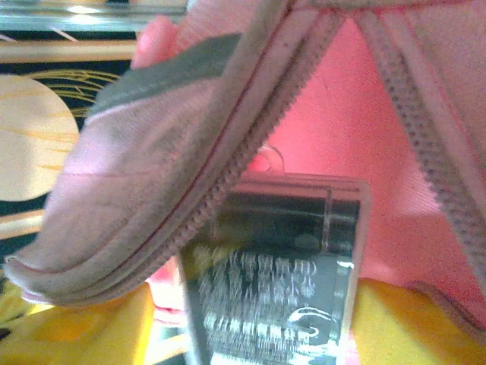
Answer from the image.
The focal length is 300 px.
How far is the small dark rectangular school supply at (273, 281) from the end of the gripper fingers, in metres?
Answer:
around 0.019 m
